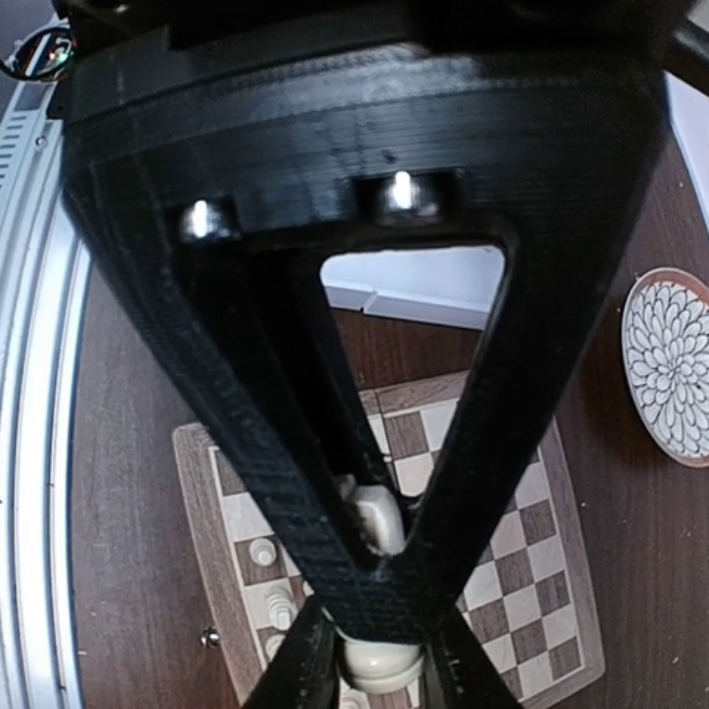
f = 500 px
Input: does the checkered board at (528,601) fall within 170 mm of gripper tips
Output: no
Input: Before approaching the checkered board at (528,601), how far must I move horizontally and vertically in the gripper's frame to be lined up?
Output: right 116 mm, down 224 mm
